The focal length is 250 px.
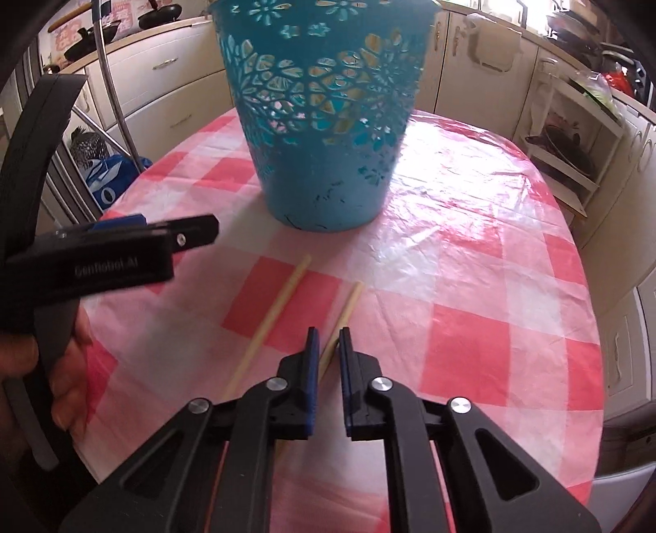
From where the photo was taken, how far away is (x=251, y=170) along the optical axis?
224 millimetres

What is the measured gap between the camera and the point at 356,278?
0.504 feet

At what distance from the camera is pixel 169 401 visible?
0.341 ft

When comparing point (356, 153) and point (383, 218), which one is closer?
point (356, 153)

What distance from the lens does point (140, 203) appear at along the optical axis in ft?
0.661

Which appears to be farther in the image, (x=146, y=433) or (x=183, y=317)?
(x=183, y=317)

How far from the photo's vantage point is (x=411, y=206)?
0.635ft

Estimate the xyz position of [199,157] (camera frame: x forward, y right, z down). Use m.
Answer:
(0.246, -0.154, -0.138)

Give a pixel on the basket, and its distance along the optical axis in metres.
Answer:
[323, 122], 0.103 metres

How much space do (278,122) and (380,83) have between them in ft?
0.171

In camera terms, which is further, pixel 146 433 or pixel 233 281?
pixel 233 281

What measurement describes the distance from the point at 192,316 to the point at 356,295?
10.1 centimetres

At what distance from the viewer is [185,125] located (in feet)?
3.154

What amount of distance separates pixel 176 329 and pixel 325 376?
0.093m

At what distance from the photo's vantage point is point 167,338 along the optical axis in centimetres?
12.6

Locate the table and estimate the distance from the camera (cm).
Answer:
(492,287), 14.8 cm

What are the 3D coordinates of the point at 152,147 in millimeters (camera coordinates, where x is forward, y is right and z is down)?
(842, -820, -588)

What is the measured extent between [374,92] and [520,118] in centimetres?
110.7

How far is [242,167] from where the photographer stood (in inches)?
8.96
